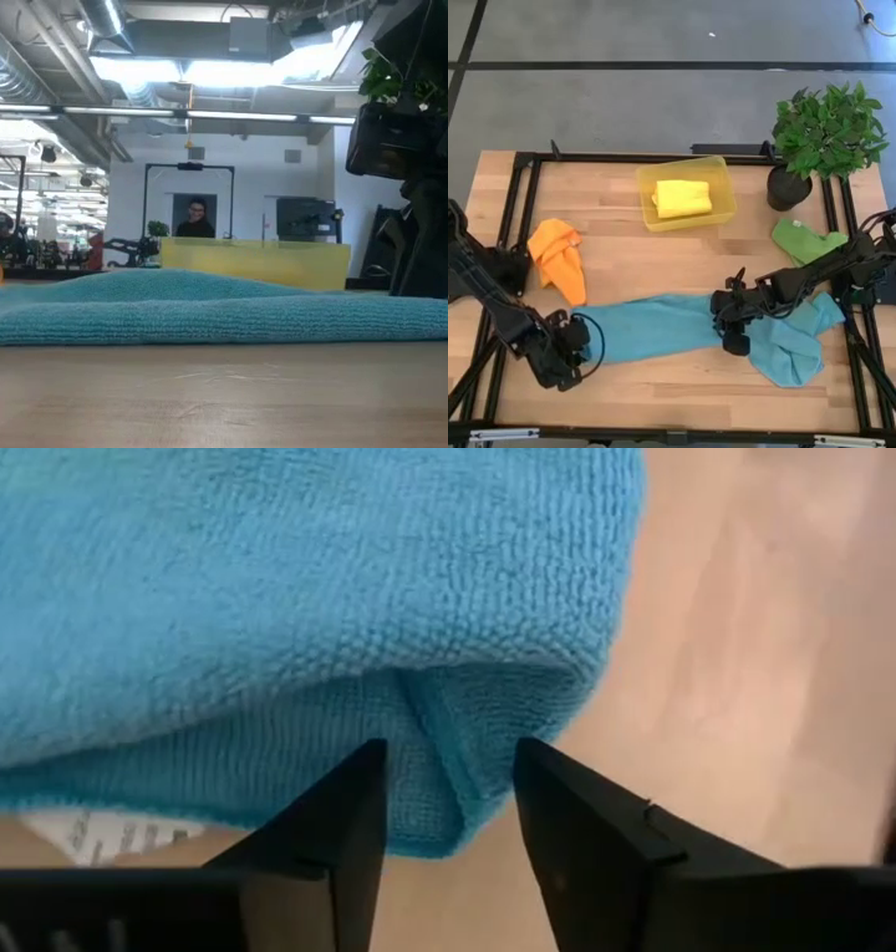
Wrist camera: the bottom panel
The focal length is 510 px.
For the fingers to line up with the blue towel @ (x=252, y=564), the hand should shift 0.034m left.
